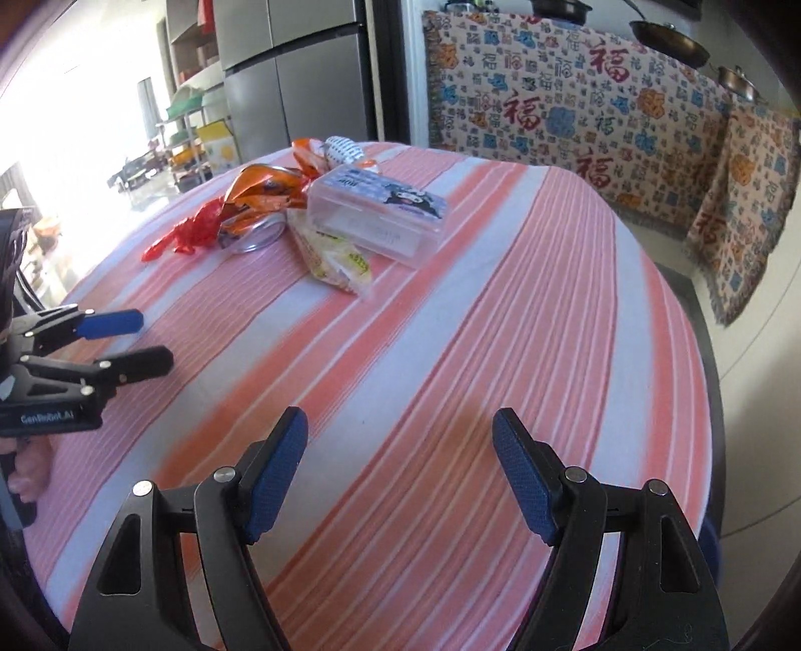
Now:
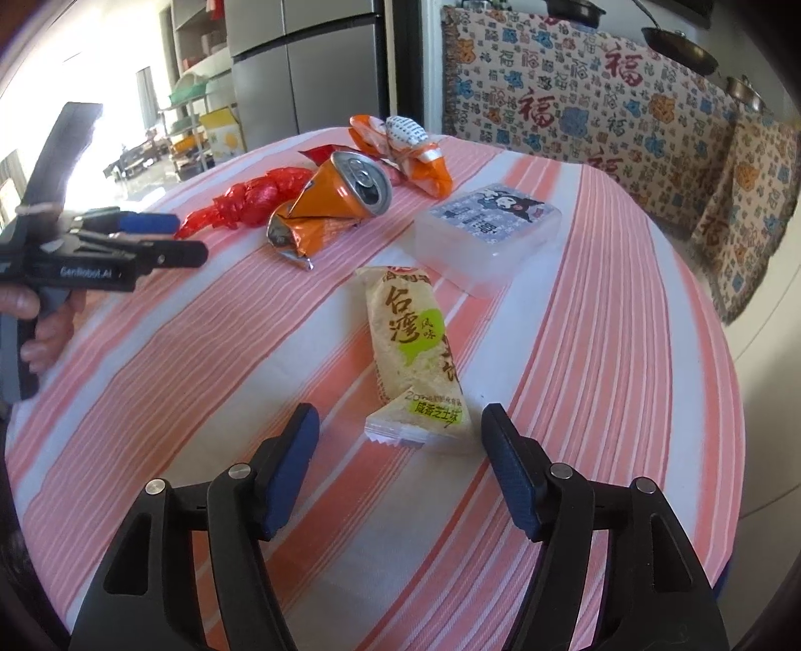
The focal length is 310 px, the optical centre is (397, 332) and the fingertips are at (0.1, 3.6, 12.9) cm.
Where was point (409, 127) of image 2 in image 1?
[344, 147]
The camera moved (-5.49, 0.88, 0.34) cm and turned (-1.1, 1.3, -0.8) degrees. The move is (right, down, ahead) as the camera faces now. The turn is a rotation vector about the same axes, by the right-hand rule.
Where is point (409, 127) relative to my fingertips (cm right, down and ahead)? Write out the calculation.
Same point in image 1: (344, 147)
Lens distortion: too large to triangulate
Estimated depth ≈ 21.2 cm
Right of the camera ≈ 0.9 cm
Down from the camera ≈ -16.6 cm
From the fingertips = (right, down, depth) - fingertips = (0.9, -16.6, 21.2) - (0.1, 3.6, 12.9) = (0.8, -20.2, 8.3) cm
If I closed now, would that point be between the fingertips? no
